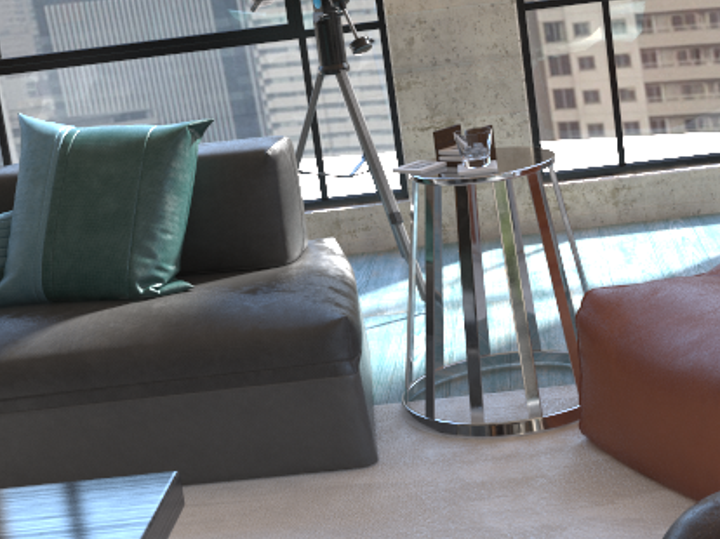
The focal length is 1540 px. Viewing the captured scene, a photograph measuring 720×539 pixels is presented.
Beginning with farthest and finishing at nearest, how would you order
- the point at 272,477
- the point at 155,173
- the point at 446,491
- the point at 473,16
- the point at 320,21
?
the point at 473,16 → the point at 320,21 → the point at 155,173 → the point at 272,477 → the point at 446,491

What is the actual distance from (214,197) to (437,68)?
1661 mm

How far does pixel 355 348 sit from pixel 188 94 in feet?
7.55

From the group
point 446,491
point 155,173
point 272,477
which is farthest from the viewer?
point 155,173

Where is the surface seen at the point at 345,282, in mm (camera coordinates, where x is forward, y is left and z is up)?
(3908, 36, -31)

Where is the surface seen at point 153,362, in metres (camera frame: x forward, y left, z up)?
(3.55, 0.47, -0.21)

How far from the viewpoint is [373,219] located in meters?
5.59

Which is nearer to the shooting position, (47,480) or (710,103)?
(47,480)

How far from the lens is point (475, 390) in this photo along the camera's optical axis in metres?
3.63

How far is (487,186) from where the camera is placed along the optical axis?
18.1ft

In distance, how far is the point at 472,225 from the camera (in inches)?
156

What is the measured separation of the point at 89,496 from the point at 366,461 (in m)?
0.93

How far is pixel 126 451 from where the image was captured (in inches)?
142

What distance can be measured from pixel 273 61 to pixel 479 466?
2.47 metres

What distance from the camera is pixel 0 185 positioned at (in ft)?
13.5

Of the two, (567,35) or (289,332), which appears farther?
(567,35)

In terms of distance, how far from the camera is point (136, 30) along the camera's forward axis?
5.57m

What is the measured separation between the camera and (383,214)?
559 centimetres

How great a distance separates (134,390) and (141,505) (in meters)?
0.90

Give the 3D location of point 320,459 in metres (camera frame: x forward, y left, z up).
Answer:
(3.55, 0.09, -0.43)

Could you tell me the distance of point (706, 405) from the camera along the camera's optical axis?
301 cm

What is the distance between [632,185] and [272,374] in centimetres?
233
